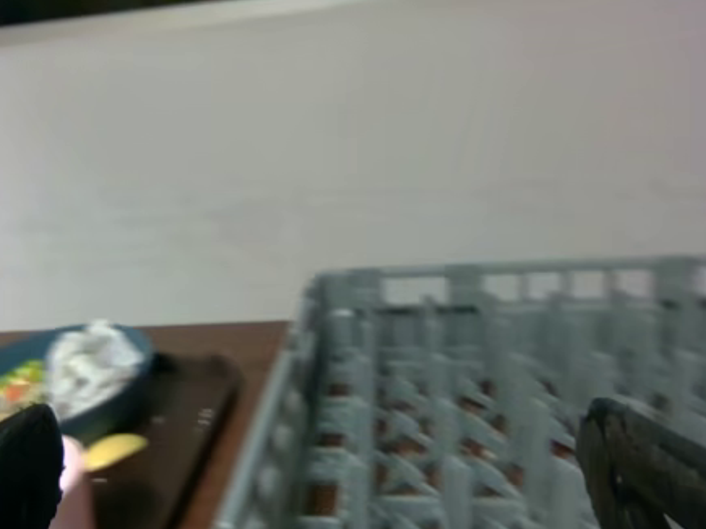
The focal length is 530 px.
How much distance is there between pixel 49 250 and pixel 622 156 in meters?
0.676

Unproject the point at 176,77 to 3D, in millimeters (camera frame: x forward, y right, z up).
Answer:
(563, -196, 207)

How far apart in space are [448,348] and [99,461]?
0.331 meters

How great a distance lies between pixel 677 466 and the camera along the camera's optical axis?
72 millimetres

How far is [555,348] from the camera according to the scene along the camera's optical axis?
1.620 feet

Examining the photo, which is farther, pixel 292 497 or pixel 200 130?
pixel 200 130

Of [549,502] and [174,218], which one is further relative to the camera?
[174,218]

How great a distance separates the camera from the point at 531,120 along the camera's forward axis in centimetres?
57.2

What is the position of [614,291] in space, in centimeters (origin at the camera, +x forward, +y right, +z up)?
(50.2, 23.8, -2.4)

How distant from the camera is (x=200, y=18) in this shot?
0.548 m

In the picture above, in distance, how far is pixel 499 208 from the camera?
23.73 inches

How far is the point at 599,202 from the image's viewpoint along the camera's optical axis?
598 millimetres

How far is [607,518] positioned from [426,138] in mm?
527

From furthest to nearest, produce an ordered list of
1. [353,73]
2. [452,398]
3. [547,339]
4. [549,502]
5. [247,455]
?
[353,73], [547,339], [452,398], [549,502], [247,455]

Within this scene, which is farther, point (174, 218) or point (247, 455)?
point (174, 218)

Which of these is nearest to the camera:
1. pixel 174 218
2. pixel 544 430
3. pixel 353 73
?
pixel 544 430

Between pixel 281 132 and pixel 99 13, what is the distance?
0.867ft

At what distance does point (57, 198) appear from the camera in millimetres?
608

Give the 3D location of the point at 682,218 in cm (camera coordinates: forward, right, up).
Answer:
(60.2, 35.8, 5.1)

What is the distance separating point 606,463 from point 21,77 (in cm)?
68.1

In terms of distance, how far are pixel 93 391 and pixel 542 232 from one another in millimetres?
490

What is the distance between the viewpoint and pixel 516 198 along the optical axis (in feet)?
1.963

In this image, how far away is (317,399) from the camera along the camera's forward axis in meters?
0.446
